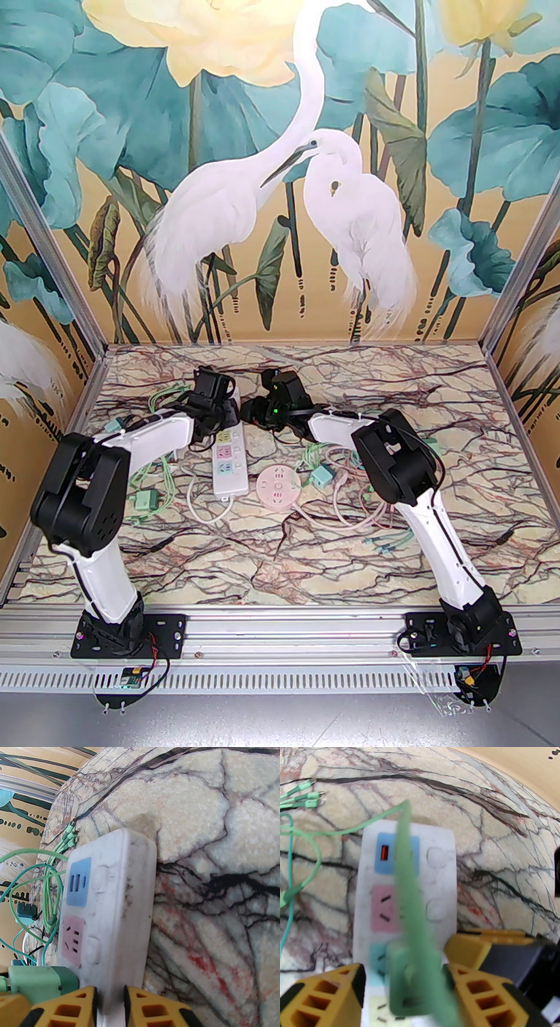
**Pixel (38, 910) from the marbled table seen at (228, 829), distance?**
33.7 cm

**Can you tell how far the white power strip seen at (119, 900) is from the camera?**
9.2 cm

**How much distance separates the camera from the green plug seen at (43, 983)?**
8.9 cm

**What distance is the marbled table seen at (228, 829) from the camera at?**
8.3 cm

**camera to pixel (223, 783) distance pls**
8.6 cm

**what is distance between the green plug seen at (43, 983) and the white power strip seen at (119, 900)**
7.2 cm

